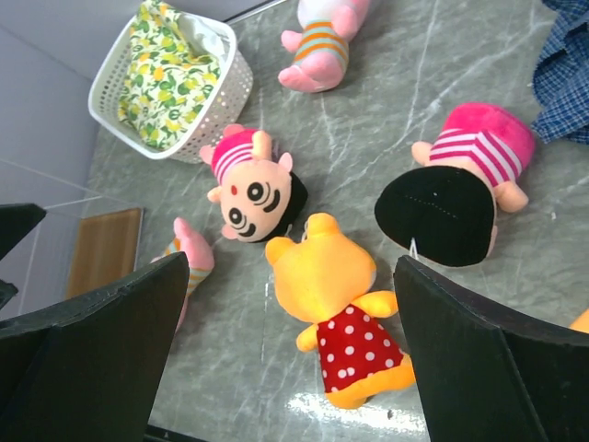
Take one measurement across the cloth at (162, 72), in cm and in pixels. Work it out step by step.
True span ≈ 18.9 cm
Opposite edges: (131, 126), (184, 35)
Span in pixels = √((184 - 131)² + (126 - 35)²) = 105 px
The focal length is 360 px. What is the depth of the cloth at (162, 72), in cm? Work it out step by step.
Depth = focal length × true span / span in pixels = 360 × 18.9 / 105 = 64.8 cm
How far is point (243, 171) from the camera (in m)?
0.449
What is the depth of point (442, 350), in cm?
9.8
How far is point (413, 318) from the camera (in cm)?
12.4
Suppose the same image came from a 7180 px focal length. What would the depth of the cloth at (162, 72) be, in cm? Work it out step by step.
Depth = focal length × true span / span in pixels = 7180 × 18.9 / 105 = 1292.4 cm
